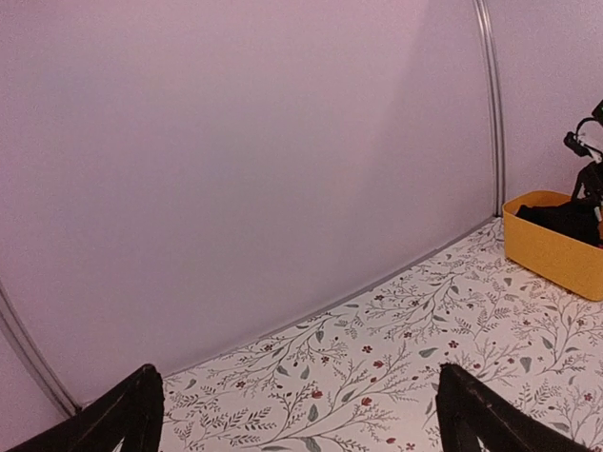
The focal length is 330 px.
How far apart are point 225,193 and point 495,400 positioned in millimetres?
479

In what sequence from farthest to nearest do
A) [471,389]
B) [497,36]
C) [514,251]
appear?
[497,36], [514,251], [471,389]

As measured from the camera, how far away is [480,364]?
40.3 centimetres

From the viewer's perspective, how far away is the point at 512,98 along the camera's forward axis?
0.714m

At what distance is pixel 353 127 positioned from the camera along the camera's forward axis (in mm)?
579

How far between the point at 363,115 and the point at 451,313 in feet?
1.309

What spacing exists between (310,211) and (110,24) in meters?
0.458

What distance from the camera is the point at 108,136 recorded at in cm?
40.2

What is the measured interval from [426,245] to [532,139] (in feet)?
1.414

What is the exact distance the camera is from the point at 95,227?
1.384 ft

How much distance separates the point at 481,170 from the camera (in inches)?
31.23

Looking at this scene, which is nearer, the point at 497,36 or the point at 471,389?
the point at 471,389

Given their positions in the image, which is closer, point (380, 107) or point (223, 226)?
point (223, 226)

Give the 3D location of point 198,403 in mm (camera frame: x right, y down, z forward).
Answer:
(-161, 280, 441)

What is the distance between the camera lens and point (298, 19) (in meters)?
0.481

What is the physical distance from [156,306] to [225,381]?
167 mm

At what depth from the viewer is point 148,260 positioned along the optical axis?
470 mm

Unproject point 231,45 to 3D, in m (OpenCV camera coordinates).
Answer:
(-0.110, -0.284, 0.447)

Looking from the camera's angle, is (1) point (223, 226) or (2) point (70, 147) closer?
(2) point (70, 147)

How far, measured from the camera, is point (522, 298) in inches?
19.74

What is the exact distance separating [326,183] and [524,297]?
43.8cm

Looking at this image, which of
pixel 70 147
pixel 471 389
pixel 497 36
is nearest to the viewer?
pixel 471 389

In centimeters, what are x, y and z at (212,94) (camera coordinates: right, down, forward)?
(-13.5, -20.1, 45.6)
